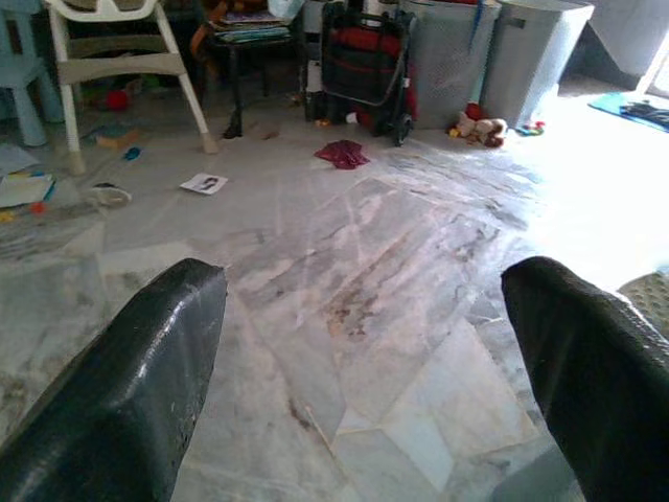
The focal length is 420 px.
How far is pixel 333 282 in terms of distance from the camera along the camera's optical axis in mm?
1227

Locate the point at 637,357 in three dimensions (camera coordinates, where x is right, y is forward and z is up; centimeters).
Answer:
(4.5, 6.3, -1.6)

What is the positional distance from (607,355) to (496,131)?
2078mm

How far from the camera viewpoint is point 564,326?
78mm

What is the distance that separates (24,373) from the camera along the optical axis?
0.96m

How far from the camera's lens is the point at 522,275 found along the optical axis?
3.73 inches

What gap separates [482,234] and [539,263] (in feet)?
4.67

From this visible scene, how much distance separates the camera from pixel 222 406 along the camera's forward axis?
927mm

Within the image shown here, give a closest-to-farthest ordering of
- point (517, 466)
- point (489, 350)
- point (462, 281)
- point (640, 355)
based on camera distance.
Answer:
point (640, 355), point (517, 466), point (489, 350), point (462, 281)

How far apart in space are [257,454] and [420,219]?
36.93 inches

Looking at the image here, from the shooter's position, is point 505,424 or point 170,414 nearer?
point 170,414

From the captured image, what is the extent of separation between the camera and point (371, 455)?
2.844 ft

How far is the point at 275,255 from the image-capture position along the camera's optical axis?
1.30 metres

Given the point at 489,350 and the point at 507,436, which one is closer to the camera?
the point at 507,436

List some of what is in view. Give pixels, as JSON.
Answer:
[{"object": "red cloth", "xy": [343, 154]}]

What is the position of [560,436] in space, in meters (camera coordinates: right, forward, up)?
(0.043, 0.080, -0.035)

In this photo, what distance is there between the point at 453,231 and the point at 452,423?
693mm

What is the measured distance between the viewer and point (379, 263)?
130.2 cm
